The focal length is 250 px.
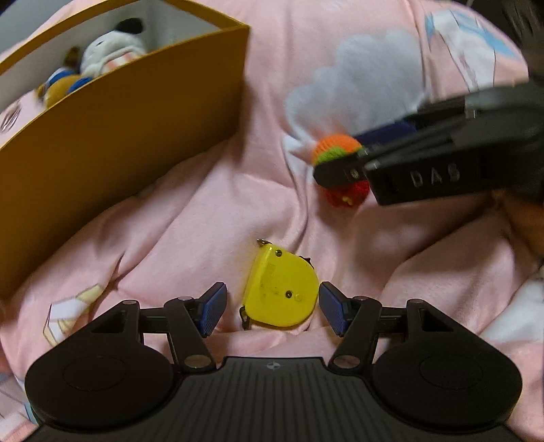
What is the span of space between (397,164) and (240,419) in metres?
0.099

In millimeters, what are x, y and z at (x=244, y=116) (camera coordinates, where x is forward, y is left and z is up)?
(199, 27, 94)

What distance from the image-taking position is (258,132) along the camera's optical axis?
7.65 inches

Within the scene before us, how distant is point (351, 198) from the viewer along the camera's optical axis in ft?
0.558

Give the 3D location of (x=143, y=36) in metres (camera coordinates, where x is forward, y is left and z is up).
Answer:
(0.188, 0.144, 0.209)

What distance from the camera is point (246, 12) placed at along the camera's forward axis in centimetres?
17.7

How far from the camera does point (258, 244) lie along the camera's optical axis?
18.4 cm

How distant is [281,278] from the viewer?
0.564ft

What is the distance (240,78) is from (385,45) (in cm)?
11.8

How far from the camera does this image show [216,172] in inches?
7.68

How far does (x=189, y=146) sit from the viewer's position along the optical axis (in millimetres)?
191

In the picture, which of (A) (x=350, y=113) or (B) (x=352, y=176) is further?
(A) (x=350, y=113)

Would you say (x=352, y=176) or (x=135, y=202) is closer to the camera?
(x=352, y=176)

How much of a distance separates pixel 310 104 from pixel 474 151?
0.137 m

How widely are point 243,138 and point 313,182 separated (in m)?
0.071

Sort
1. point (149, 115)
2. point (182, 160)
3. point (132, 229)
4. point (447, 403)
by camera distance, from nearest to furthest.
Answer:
point (447, 403) < point (149, 115) < point (132, 229) < point (182, 160)

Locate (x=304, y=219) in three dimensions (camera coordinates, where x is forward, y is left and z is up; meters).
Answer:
(0.201, -0.023, 0.007)

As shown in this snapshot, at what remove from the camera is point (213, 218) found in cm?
17.8

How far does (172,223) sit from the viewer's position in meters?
0.172

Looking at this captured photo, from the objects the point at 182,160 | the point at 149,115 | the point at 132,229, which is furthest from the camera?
the point at 182,160

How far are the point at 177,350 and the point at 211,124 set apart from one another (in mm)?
175

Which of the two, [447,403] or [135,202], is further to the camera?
[135,202]

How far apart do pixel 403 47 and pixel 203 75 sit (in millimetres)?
155
